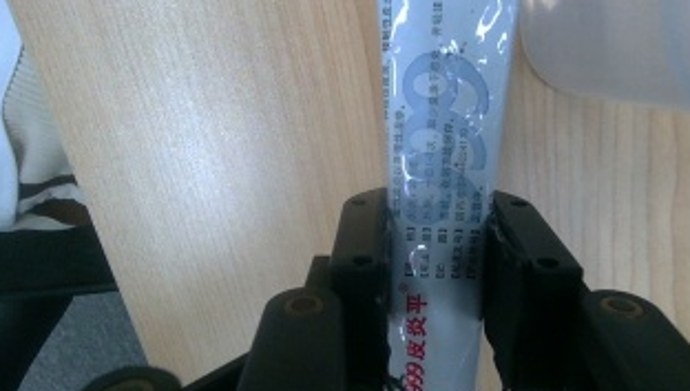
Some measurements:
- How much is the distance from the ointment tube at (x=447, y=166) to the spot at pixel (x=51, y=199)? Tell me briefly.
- Roughly 27.0 cm.
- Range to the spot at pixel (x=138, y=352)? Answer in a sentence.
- Its depth is about 86.1 cm.
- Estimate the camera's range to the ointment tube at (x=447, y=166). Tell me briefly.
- Roughly 8.5 cm from the viewpoint.
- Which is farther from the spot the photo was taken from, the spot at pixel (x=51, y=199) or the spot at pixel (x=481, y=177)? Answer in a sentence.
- The spot at pixel (x=51, y=199) lies farther out.
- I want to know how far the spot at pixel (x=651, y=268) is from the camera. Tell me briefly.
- Depth: 20.8 cm.
